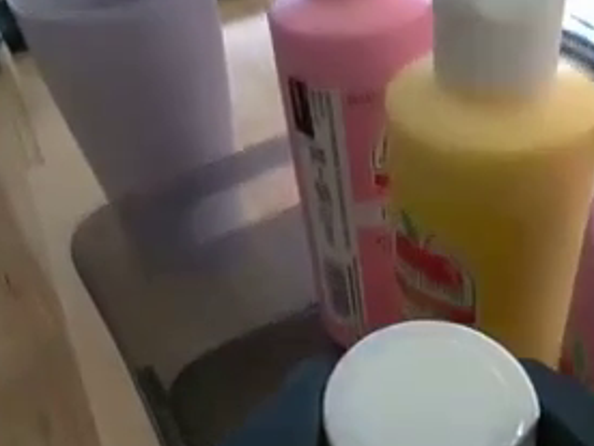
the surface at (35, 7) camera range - 28 cm.
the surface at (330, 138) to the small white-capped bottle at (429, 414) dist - 14 cm.
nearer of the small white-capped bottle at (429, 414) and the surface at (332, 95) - The small white-capped bottle at (429, 414).
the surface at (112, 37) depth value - 25 cm.
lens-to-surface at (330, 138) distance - 21 cm.
